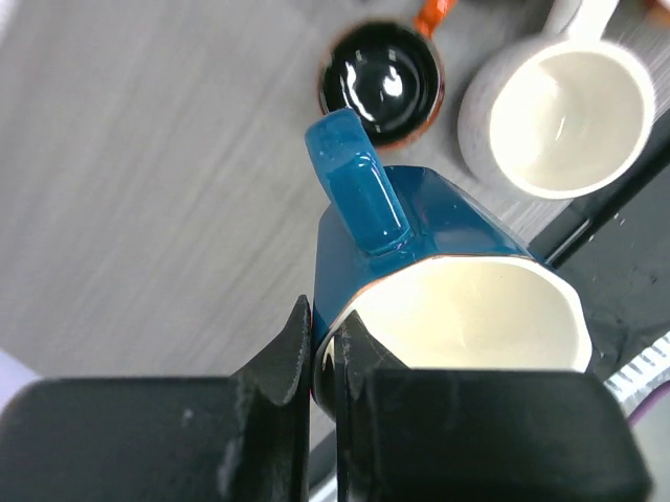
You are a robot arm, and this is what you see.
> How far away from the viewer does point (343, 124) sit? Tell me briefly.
Depth: 110 millimeters.
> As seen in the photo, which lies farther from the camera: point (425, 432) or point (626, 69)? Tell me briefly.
Point (626, 69) is further.
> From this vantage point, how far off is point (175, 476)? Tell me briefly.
Roughly 29 millimeters from the viewpoint.
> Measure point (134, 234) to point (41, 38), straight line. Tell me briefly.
Straight line: 166 millimeters.
